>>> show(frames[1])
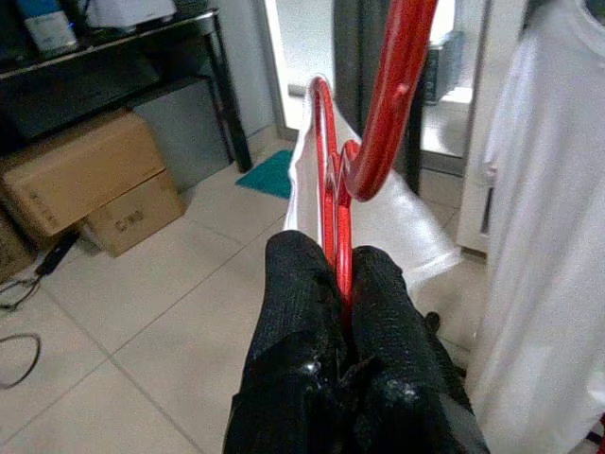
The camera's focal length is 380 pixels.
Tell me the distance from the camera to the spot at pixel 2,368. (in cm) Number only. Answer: 105.3
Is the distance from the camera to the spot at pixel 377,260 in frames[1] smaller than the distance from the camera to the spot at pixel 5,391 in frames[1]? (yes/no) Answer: Yes.
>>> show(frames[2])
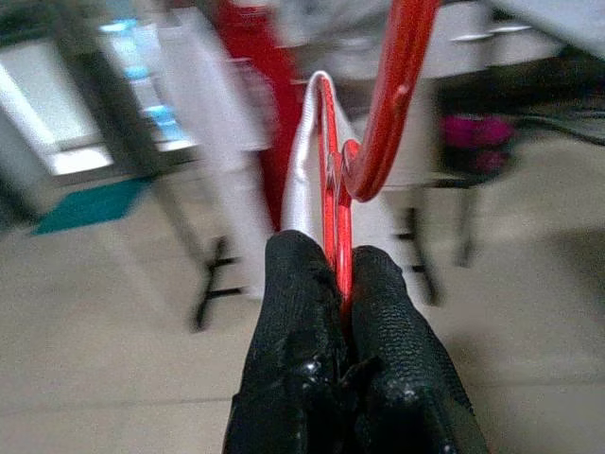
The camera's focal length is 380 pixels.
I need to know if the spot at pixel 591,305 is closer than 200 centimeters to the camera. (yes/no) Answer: Yes.
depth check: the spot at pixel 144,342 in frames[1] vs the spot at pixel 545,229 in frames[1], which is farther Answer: spot at pixel 144,342 in frames[1]
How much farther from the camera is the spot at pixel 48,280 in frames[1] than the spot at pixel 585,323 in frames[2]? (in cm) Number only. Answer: 44.4
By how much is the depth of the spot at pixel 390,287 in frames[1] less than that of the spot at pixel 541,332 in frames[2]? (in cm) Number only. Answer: 81.6
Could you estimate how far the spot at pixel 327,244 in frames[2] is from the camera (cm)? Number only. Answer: 9.1
